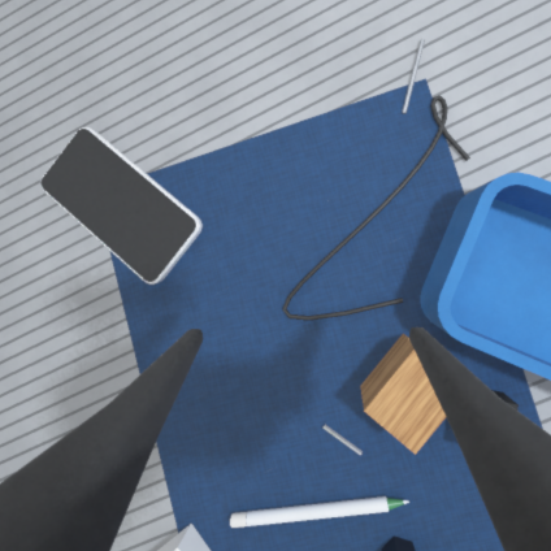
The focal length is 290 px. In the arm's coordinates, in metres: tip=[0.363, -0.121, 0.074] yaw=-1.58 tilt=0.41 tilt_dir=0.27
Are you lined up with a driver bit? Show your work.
Driver bit: at (342, 439)
Spot straight below the gripper: (321, 302)
Error right in the image ≈ 0.016 m
Error up in the image ≈ -0.110 m
Image right, in the arm's axes = (cos(yaw), sin(yaw)) = (cos(-1.58), sin(-1.58)) = (-0.009, -1.000)
Image up, in the arm's axes = (-sin(yaw), cos(yaw)) = (1.000, -0.009)
Move = error right · image right + error up · image up = 0.016 · (-0.009, -1.000) + (-0.110) · (1.000, -0.009) = (-0.110, -0.015) m
Target = tip + move = (0.363, -0.121) + (-0.110, -0.015) = (0.253, -0.136) m
Distance to move = √((-0.110)² + (-0.015)²) = 0.111 m
Lined up (within 0.02 m)? 0.111 ≥ 0.02, so no
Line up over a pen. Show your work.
Pen: at (315, 511)
Spot straight below the gripper: (321, 302)
Error right in the image ≈ -0.005 m
Error up in the image ≈ -0.164 m
Image right, in the arm's axes = (cos(yaw), sin(yaw)) = (cos(-1.58), sin(-1.58)) = (-0.009, -1.000)
Image up, in the arm's axes = (-sin(yaw), cos(yaw)) = (1.000, -0.009)
Move = error right · image right + error up · image up = -0.005 · (-0.009, -1.000) + (-0.164) · (1.000, -0.009) = (-0.164, 0.006) m
Target = tip + move = (0.363, -0.121) + (-0.164, 0.006) = (0.199, -0.115) m
Distance to move = √((-0.164)² + 0.006²) = 0.164 m
Lined up before the move (within 0.02 m)? 0.164 ≥ 0.02, so no
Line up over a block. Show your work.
Block: at (402, 397)
Spot straight below the gripper: (321, 302)
Error right in the image ≈ 0.057 m
Error up in the image ≈ -0.057 m
Image right, in the arm's axes = (cos(yaw), sin(yaw)) = (cos(-1.58), sin(-1.58)) = (-0.009, -1.000)
Image up, in the arm's axes = (-sin(yaw), cos(yaw)) = (1.000, -0.009)
Move = error right · image right + error up · image up = 0.057 · (-0.009, -1.000) + (-0.057) · (1.000, -0.009) = (-0.058, -0.056) m
Target = tip + move = (0.363, -0.121) + (-0.058, -0.056) = (0.305, -0.177) m
Distance to move = √((-0.058)² + (-0.056)²) = 0.081 m
Lined up before the move (within 0.02 m)? 0.081 ≥ 0.02, so no
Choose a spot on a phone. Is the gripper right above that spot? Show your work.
Phone: at (121, 205)
Spot straight below the gripper: (321, 302)
Error right in the image ≈ -0.178 m
Error up in the image ≈ 0.083 m
Image right, in the arm's axes = (cos(yaw), sin(yaw)) = (cos(-1.58), sin(-1.58)) = (-0.009, -1.000)
Image up, in the arm's axes = (-sin(yaw), cos(yaw)) = (1.000, -0.009)
Move = error right · image right + error up · image up = -0.178 · (-0.009, -1.000) + 0.083 · (1.000, -0.009) = (0.085, 0.177) m
Target = tip + move = (0.363, -0.121) + (0.085, 0.177) = (0.448, 0.056) m
Distance to move = √(0.085² + 0.177²) = 0.196 m
Lined up (within 0.02 m)? 0.196 ≥ 0.02, so no
